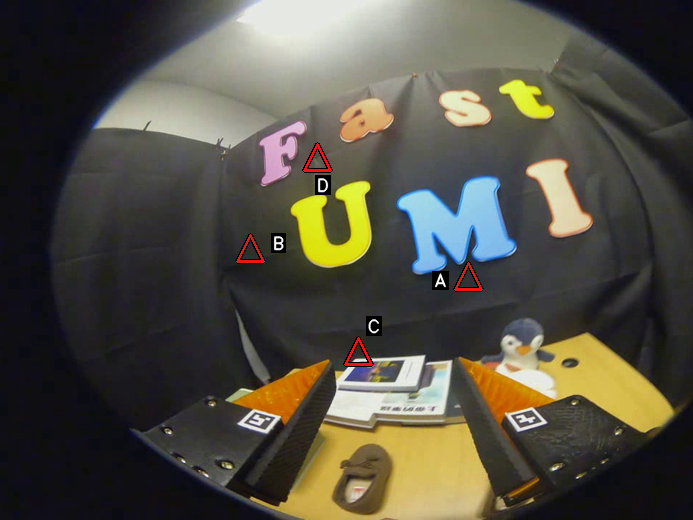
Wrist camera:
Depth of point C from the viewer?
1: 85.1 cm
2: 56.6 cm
1: 85.1 cm

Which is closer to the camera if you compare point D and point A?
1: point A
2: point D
1: point A

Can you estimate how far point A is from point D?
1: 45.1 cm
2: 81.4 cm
2: 81.4 cm

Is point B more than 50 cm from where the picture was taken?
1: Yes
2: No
1: Yes

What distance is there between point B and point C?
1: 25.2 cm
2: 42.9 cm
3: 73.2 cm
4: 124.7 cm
3: 73.2 cm

